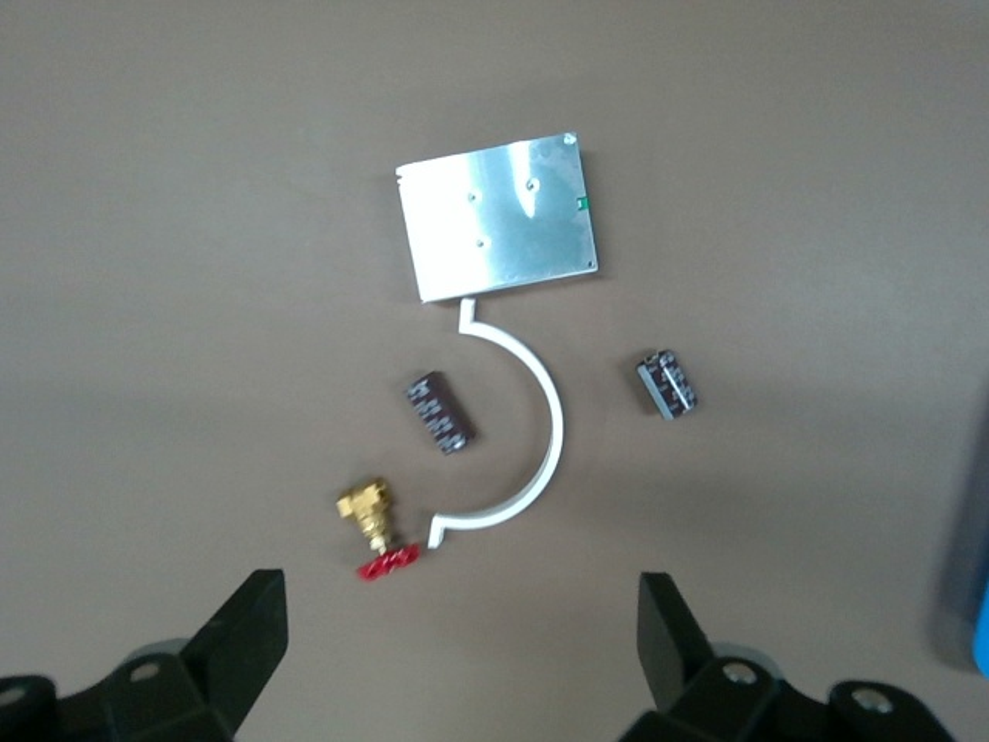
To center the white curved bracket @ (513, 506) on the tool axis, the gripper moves 0.021 m to the right and 0.065 m down.
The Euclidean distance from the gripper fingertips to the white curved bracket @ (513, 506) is 0.309 m.
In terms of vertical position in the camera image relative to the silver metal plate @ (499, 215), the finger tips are further down.
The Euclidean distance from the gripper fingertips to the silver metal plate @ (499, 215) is 0.317 m.
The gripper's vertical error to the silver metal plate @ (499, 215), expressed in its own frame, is 0.154 m up.
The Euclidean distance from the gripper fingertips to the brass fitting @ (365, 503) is 0.329 m.
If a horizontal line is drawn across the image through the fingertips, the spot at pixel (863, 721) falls below it.
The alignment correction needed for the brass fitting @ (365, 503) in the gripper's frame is 0.097 m to the left and 0.065 m down.
